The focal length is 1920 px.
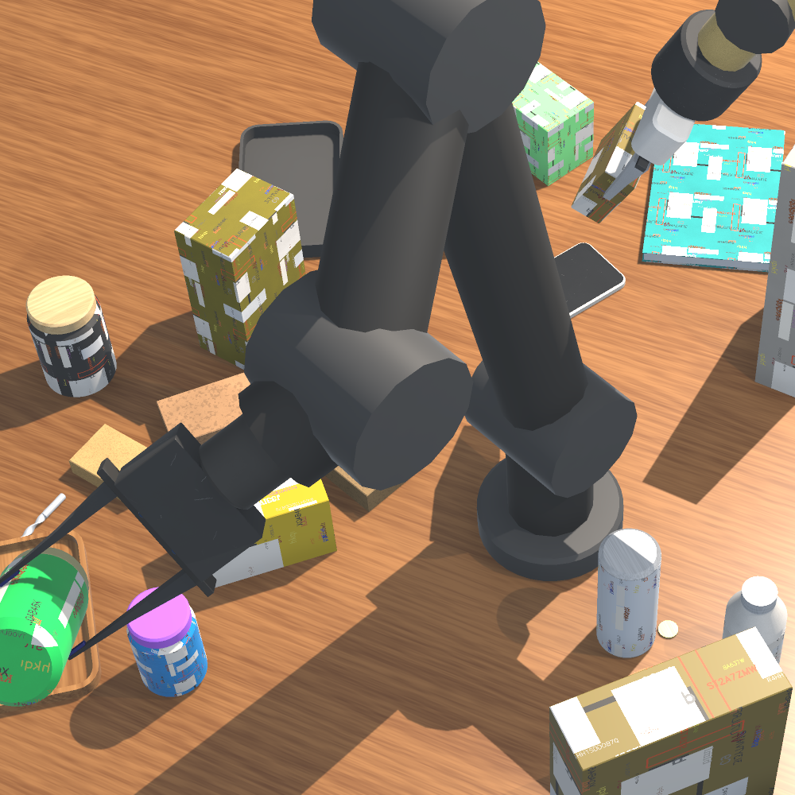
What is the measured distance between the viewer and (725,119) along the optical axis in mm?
2139

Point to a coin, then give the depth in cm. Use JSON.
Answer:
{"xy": [668, 629], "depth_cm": 173.1}

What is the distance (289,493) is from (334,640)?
0.140 m

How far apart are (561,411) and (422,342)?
40.1 cm

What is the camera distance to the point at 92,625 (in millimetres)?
1762

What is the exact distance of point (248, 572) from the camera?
1791mm

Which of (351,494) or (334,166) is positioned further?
(334,166)

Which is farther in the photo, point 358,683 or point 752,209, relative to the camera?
point 752,209

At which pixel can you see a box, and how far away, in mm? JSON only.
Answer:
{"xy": [609, 168], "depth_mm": 1630}

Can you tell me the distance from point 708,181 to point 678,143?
52.8 centimetres

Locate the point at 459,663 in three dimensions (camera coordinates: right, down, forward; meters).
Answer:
(0.055, 0.239, 1.726)

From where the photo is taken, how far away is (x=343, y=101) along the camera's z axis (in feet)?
7.215

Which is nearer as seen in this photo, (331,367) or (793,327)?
(331,367)

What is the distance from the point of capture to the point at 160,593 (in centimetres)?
132.1

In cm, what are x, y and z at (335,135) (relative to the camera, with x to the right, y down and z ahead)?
(-6.9, -29.4, 216.0)

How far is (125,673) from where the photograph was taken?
174.3 centimetres

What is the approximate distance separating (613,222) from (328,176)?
319mm

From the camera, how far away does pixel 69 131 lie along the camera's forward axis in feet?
7.211

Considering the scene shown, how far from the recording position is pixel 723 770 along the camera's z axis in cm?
150.3
